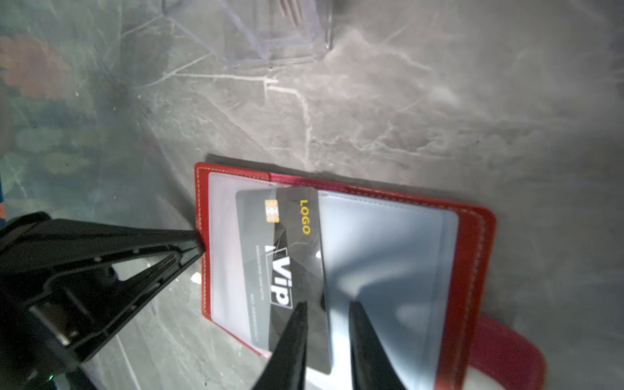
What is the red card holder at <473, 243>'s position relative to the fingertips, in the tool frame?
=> 5.5 cm to the right, then 3.5 cm up, then 0.1 cm forward
